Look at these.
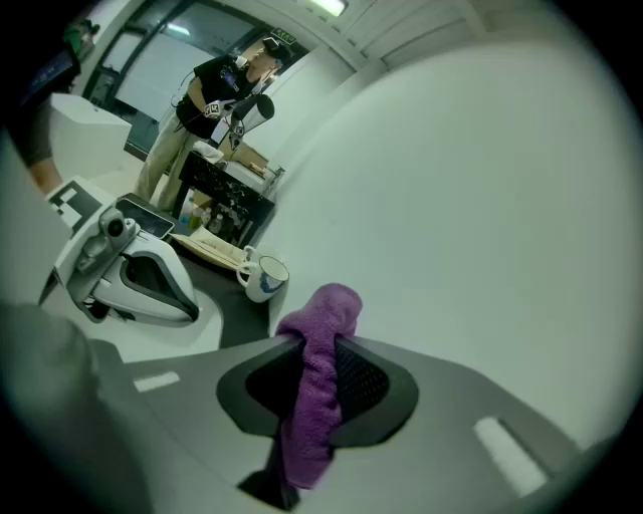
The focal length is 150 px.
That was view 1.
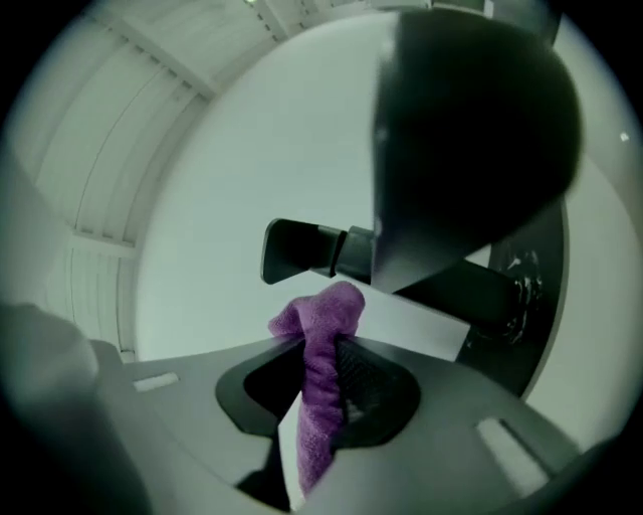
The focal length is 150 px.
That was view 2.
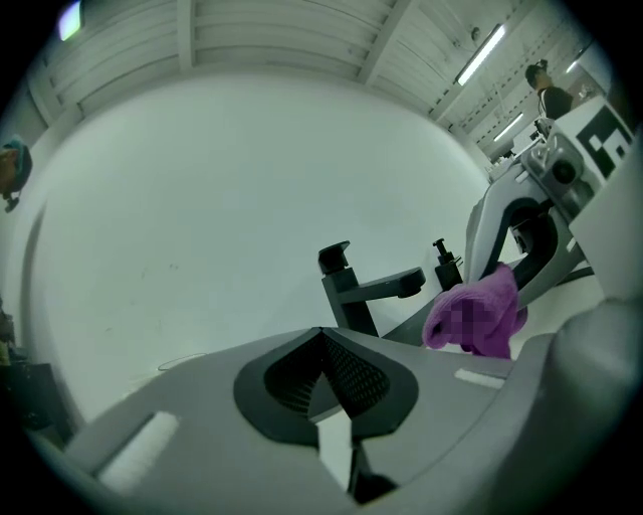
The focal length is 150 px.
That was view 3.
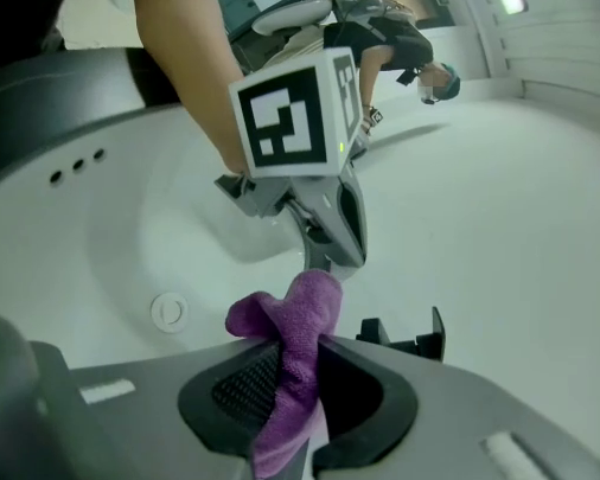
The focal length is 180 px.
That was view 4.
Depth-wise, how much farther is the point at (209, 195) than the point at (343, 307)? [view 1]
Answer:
Approx. 52.6 cm.
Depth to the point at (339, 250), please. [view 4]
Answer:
Approx. 17.2 cm.
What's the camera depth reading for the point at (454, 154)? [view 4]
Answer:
Approx. 55.4 cm.
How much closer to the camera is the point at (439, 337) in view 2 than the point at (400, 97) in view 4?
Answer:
118.2 cm.
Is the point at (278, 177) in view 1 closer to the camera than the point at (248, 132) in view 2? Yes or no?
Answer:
No.
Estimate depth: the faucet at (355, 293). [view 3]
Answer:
Approx. 17.7 cm.
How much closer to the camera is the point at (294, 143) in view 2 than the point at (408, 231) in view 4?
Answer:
15.7 cm.
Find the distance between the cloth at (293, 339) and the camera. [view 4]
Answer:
Approx. 9.3 cm.
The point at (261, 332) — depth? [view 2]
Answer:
Approx. 21.7 cm.
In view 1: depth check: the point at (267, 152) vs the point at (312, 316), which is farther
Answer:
The point at (267, 152).
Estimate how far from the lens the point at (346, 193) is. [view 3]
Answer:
Approx. 36.8 cm.
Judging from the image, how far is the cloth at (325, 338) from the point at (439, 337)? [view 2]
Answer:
Approx. 15.3 cm.
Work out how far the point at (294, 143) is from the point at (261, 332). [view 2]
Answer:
Approx. 33.4 cm.
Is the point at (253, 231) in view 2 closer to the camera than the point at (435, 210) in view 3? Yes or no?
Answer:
Yes.
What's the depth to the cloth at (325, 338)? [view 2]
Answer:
Approx. 9.6 cm.
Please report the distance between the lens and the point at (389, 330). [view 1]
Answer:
Approx. 13.8 cm.
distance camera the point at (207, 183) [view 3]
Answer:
Approx. 27.4 cm.
